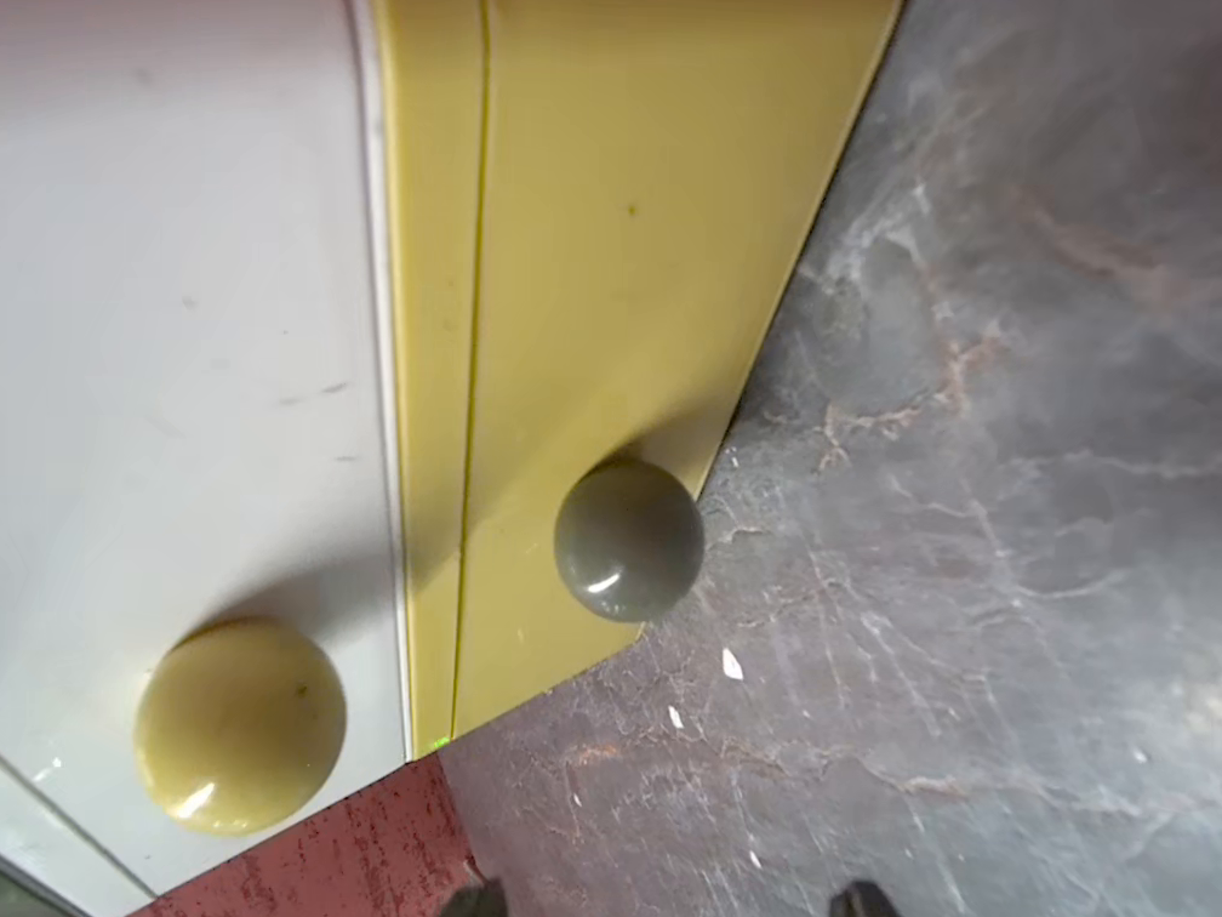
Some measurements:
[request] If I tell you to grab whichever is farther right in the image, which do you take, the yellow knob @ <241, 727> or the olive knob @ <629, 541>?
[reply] The olive knob
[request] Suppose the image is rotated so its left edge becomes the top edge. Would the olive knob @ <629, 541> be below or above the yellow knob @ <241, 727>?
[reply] Below
